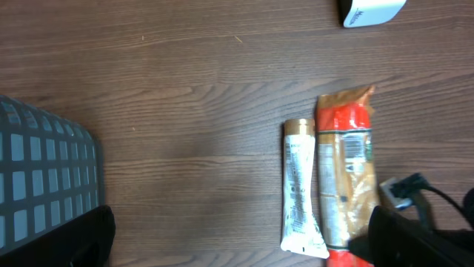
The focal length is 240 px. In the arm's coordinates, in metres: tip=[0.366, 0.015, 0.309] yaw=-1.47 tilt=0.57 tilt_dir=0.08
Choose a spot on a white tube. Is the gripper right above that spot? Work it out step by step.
White tube: at (301, 238)
Where the gripper would land: (235, 175)
Error right in the image ~ 0.100 m
Error up in the image ~ -0.093 m
Image right, in the arm's axes = (cos(yaw), sin(yaw)) = (cos(-1.47), sin(-1.47)) = (0.101, -0.995)
Image up, in the arm's axes = (-sin(yaw), cos(yaw)) = (0.995, 0.101)
Move = error right * image right + error up * image up = 0.100 * (0.101, -0.995) + (-0.093) * (0.995, 0.101) = (-0.082, -0.109) m
Target = tip + move = (0.366, 0.015) + (-0.082, -0.109) = (0.284, -0.094) m
Distance to move = sqrt((-0.082)**2 + (-0.109)**2) = 0.136 m
Lined up (within 0.02 m)? 0.136 >= 0.02, so no
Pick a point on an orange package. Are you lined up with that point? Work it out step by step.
Orange package: at (348, 182)
Where the gripper would land: (235, 175)
Error right in the image ~ 0.168 m
Error up in the image ~ -0.007 m
Image right, in the arm's axes = (cos(yaw), sin(yaw)) = (cos(-1.47), sin(-1.47)) = (0.101, -0.995)
Image up, in the arm's axes = (-sin(yaw), cos(yaw)) = (0.995, 0.101)
Move = error right * image right + error up * image up = 0.168 * (0.101, -0.995) + (-0.007) * (0.995, 0.101) = (0.010, -0.168) m
Target = tip + move = (0.366, 0.015) + (0.010, -0.168) = (0.376, -0.153) m
Distance to move = sqrt(0.010**2 + (-0.168)**2) = 0.168 m
Lined up (within 0.02 m)? 0.168 >= 0.02, so no
